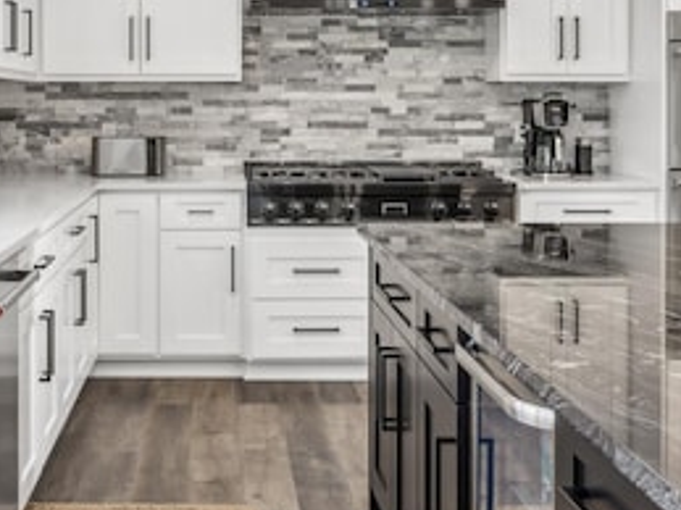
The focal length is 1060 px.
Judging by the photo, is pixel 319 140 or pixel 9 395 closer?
pixel 9 395

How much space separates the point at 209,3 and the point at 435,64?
125cm

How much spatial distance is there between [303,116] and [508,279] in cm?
341

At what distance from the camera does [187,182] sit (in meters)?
4.90

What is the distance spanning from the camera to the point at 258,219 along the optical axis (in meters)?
4.81

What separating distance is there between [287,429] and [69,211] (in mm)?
1222

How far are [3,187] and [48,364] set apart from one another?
1.32m

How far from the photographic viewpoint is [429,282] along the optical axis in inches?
86.3

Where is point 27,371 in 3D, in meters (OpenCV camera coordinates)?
(-0.90, 0.34, 3.03)

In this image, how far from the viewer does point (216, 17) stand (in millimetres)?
5055

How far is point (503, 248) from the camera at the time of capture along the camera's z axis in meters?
2.67

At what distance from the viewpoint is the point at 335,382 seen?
4.95 meters

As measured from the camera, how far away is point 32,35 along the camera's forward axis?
4749mm

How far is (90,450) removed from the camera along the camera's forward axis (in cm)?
388

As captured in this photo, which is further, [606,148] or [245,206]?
[606,148]

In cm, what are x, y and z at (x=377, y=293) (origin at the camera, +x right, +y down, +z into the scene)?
(10, 10, 311)

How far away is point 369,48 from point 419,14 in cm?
31

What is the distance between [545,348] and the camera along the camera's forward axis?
1.59 meters

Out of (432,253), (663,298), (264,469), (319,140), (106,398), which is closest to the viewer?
(663,298)

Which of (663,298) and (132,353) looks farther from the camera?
(132,353)

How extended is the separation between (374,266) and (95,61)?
2.43m

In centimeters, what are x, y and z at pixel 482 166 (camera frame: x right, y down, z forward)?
(71, -45, 546)

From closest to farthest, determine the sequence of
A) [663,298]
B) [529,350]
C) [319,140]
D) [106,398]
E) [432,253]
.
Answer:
[529,350] → [663,298] → [432,253] → [106,398] → [319,140]
